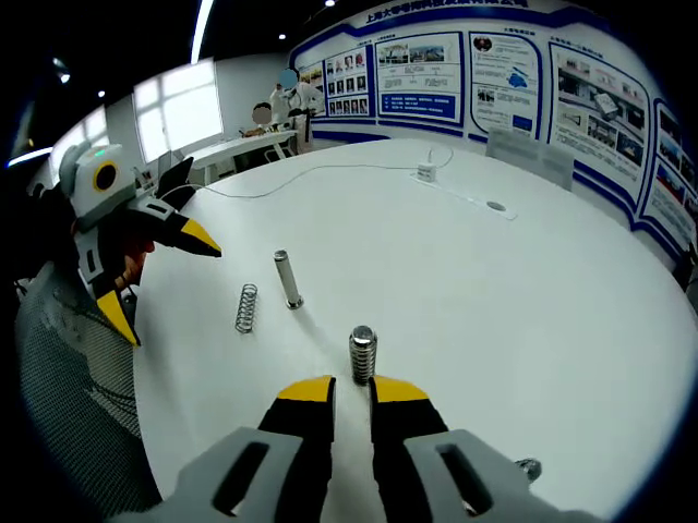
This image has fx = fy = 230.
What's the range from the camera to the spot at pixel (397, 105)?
215.6cm
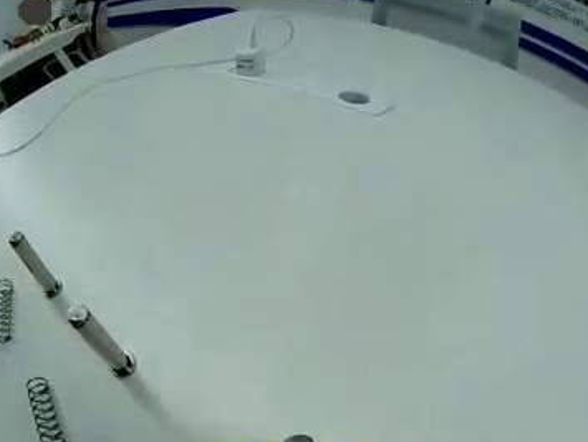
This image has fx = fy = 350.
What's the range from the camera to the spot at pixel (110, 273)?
22.4cm
